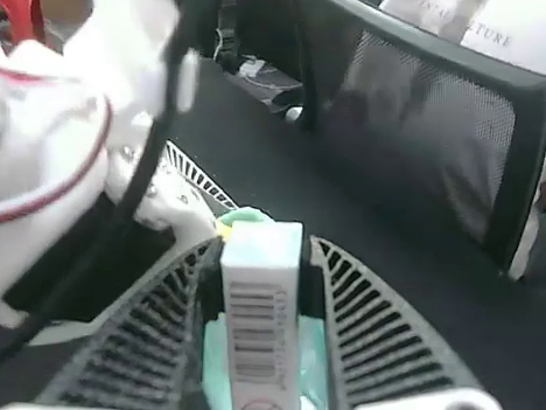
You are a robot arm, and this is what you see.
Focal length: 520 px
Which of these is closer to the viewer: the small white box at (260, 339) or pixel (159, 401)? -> pixel (159, 401)
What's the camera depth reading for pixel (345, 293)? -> 10.6 cm
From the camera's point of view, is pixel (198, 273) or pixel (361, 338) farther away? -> pixel (198, 273)
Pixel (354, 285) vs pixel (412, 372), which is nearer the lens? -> pixel (412, 372)
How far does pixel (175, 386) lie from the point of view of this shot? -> 8.8 cm
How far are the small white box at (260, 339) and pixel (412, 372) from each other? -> 5.0 cm
